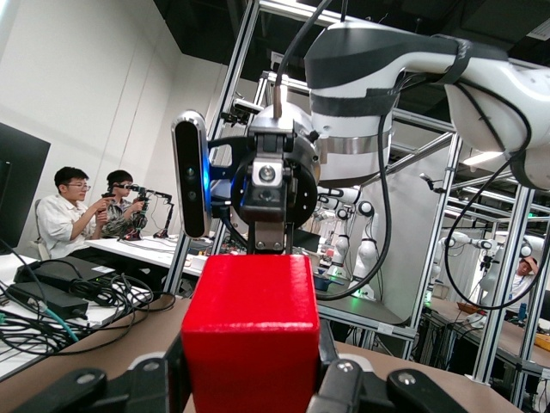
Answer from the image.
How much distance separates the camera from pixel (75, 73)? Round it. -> 318 cm
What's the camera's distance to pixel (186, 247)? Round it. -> 123 cm
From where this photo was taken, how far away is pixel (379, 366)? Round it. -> 109 cm
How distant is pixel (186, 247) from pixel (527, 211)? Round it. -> 131 cm
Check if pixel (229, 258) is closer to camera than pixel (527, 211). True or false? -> True
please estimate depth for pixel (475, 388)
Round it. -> 112 cm
